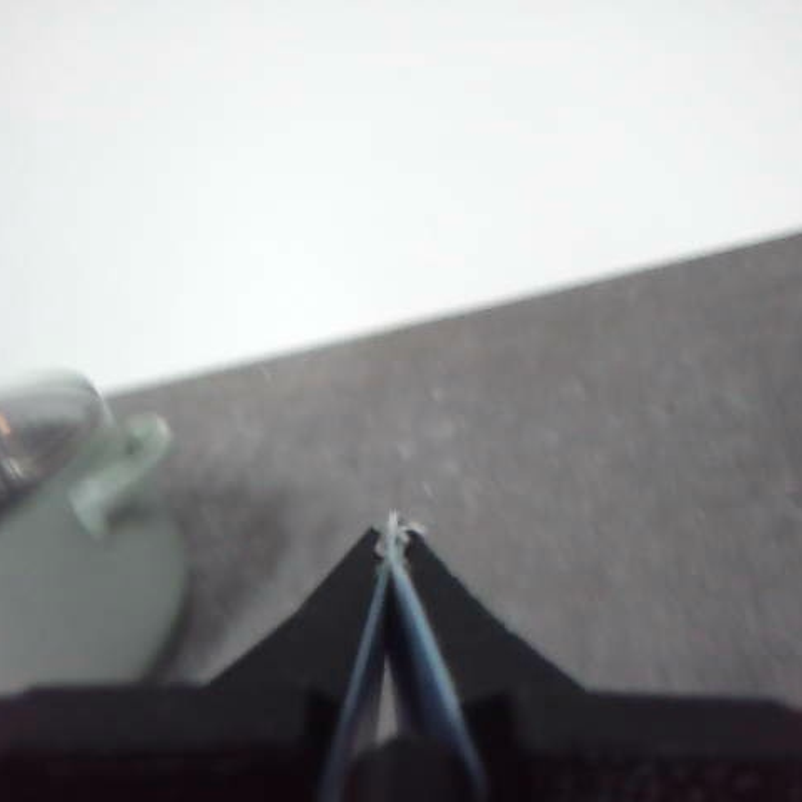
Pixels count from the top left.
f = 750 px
* **the pot located at (7, 552) sideways distance from gripper:** 168 mm left
* **the pot located at (7, 552) distance from viewpoint:** 328 mm
